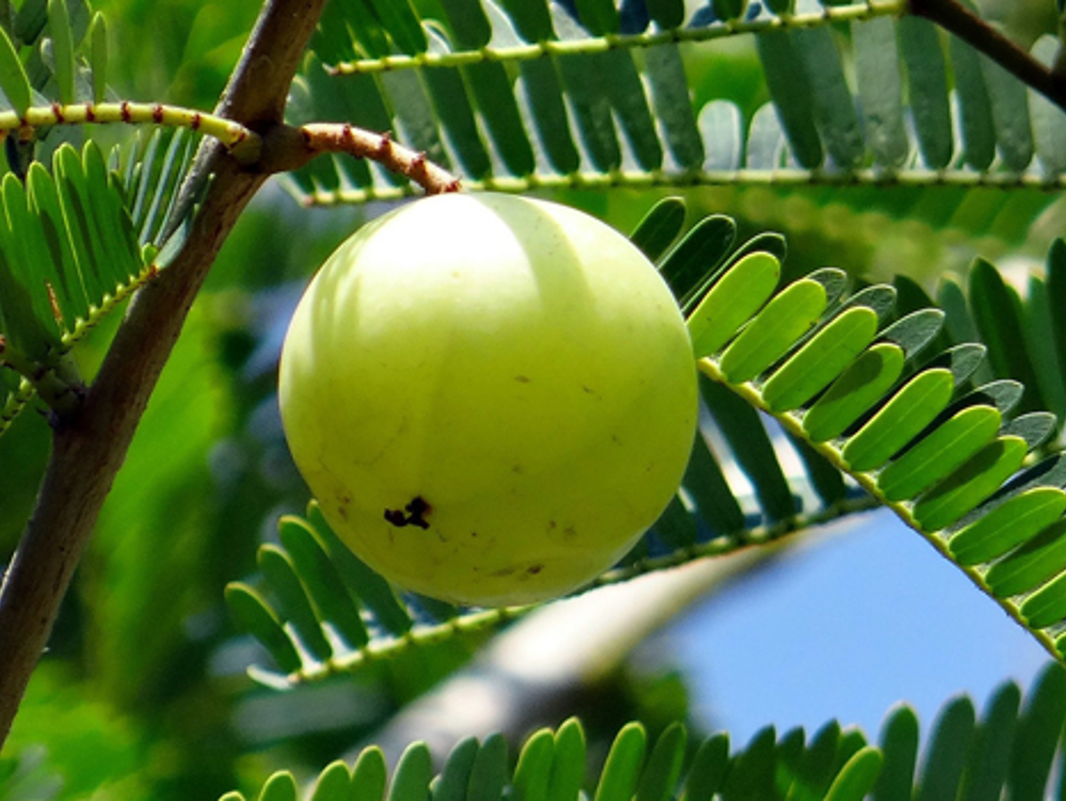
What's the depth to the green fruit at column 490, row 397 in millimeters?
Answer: about 165mm
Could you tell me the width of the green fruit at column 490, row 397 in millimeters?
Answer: about 28mm
